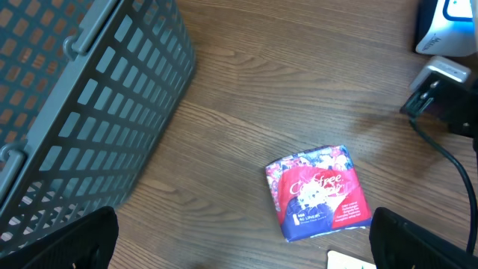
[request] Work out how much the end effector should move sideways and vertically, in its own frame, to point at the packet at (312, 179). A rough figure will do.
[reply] right 11 cm / down 14 cm
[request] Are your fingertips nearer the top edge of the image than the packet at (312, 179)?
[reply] no
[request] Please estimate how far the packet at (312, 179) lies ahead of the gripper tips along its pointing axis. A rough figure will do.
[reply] 22 cm
